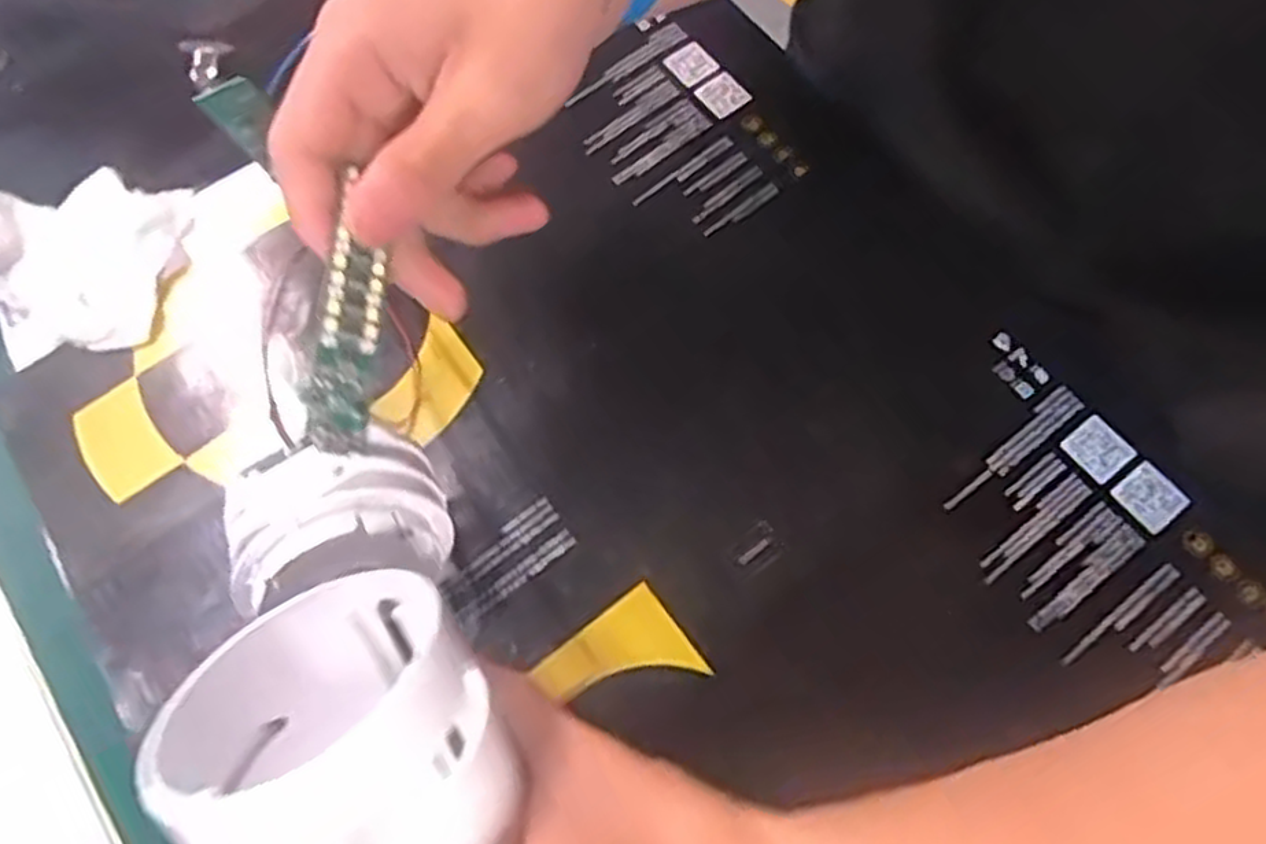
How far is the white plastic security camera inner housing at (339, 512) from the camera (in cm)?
30.7
